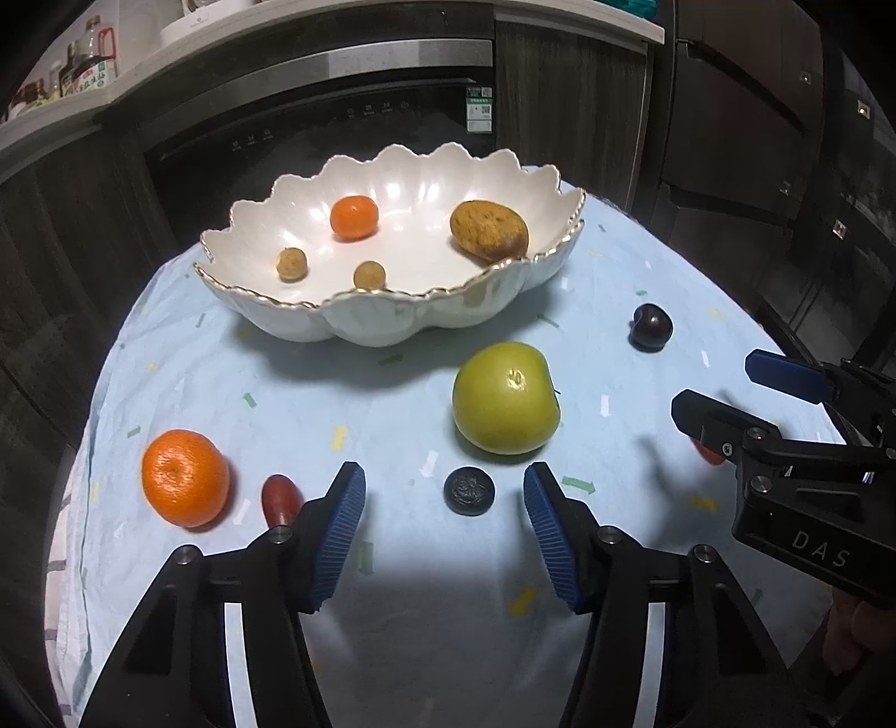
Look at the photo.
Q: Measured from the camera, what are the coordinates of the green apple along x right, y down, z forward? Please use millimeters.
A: (23, 6, 127)
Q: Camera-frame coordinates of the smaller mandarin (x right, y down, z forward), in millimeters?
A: (-77, -141, 265)
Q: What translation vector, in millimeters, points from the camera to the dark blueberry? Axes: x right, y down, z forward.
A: (10, 44, 134)
